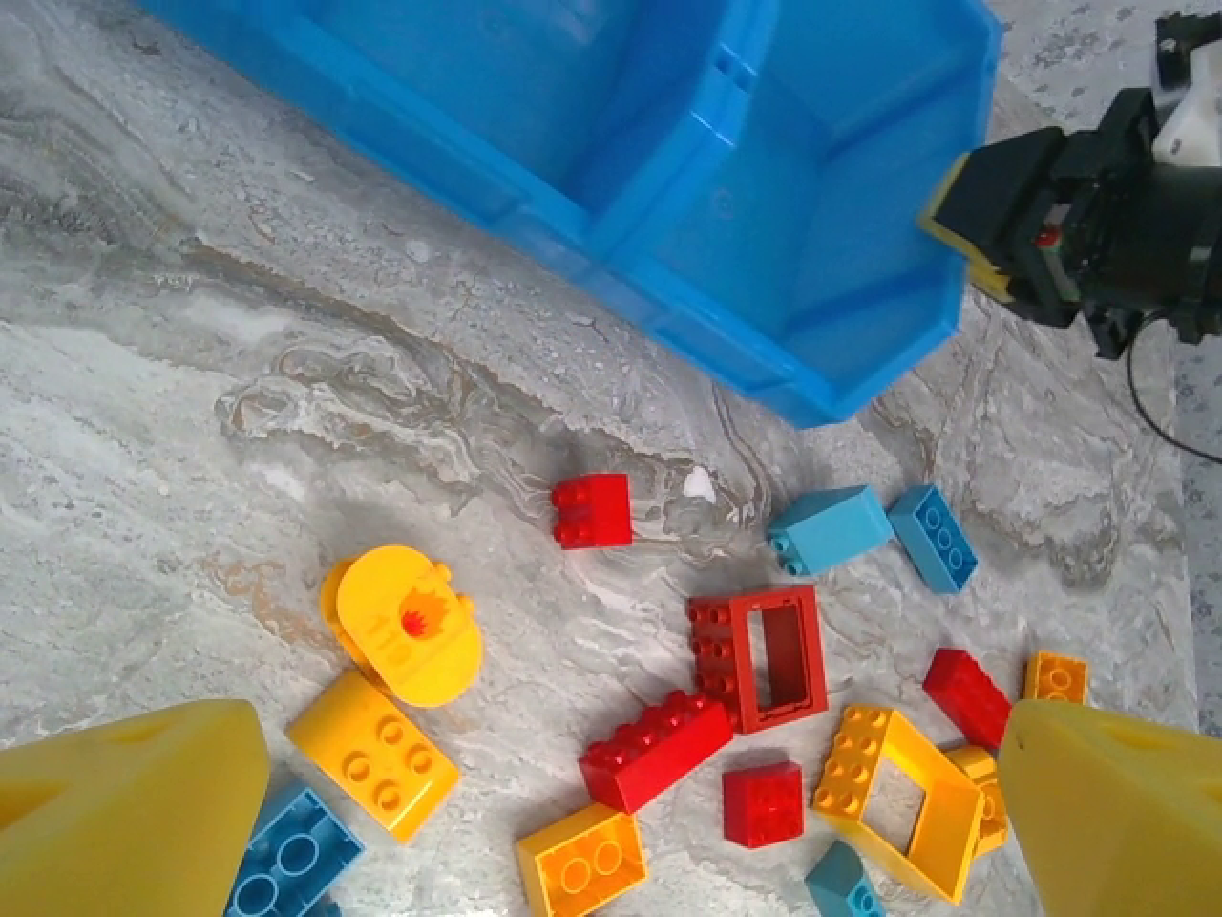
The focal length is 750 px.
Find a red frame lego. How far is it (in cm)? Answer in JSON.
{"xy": [791, 610], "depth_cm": 38.2}
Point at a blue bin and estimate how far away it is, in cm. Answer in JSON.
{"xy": [799, 142], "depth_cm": 46.0}
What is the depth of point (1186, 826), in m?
0.06
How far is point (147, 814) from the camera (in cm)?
7.2
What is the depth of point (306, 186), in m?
0.30
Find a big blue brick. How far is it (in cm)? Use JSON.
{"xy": [837, 883], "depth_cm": 38.2}
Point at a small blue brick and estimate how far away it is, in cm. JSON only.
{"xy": [927, 526], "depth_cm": 45.6}
